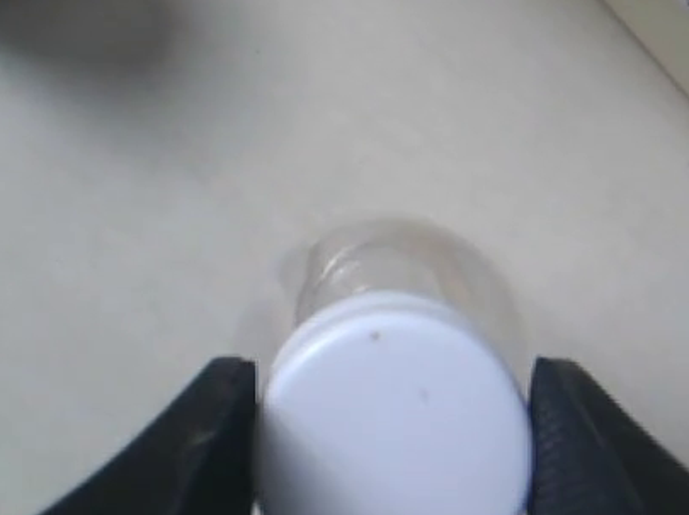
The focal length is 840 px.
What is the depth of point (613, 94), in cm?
26.5
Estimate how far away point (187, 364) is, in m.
0.262
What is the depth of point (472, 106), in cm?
26.4
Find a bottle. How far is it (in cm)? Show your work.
Position in the image: (393, 435)
Edges: (262, 400), (525, 419)
Size in pixels = √((525 - 262)² + (419 - 400)²) = 264 px
Real size ≈ 3.4 cm
Distance from the camera = focal length × real size / size in pixels = 840 × 3.4 / 264 = 10.8 cm
